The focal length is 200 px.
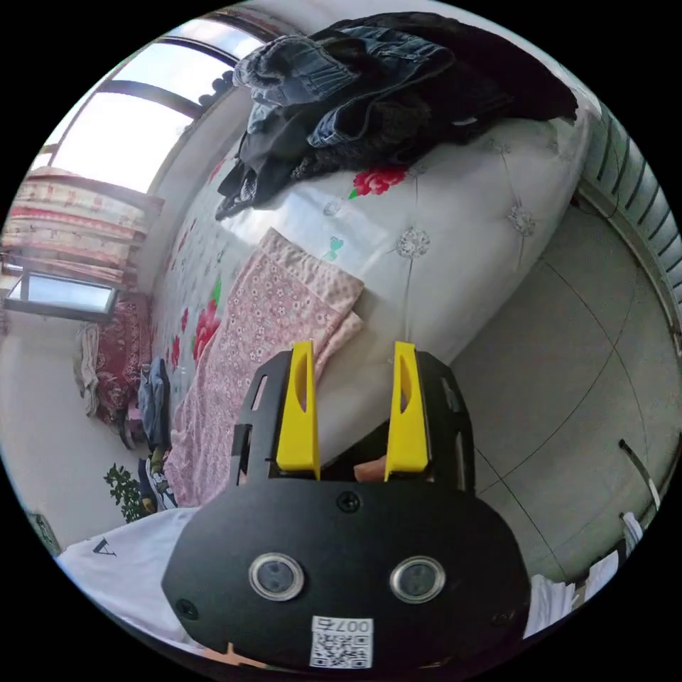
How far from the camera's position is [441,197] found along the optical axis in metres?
0.164

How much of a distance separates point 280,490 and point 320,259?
237 millimetres

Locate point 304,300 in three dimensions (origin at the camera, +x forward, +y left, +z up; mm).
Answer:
(229, 46, 56)

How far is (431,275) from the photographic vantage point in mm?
169

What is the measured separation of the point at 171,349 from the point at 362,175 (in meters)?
0.925

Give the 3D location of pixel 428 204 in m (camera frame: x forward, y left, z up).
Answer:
(0.172, -0.092, 0.155)

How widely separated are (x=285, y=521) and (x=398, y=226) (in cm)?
24.4

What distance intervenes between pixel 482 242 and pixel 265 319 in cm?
27.6

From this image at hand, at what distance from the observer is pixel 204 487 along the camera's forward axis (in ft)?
1.361

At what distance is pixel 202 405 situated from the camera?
1.290ft

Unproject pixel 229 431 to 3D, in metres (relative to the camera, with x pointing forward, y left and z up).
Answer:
(0.320, 0.214, -0.158)

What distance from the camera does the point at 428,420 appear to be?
0.230ft

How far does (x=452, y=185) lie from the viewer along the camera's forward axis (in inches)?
6.19

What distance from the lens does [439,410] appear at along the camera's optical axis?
0.073 m

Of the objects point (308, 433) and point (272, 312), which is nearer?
point (308, 433)

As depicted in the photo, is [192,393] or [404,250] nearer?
[404,250]

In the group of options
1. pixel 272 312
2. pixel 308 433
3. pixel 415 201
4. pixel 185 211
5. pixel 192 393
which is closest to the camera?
pixel 308 433

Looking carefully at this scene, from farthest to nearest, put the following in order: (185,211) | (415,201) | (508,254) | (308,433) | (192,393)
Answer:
(185,211)
(192,393)
(415,201)
(508,254)
(308,433)

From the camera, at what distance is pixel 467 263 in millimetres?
153

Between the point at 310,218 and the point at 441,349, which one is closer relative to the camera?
the point at 441,349

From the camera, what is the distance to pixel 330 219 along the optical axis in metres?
0.241

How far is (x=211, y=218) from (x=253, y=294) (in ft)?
2.084

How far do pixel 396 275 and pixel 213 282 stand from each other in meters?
0.468
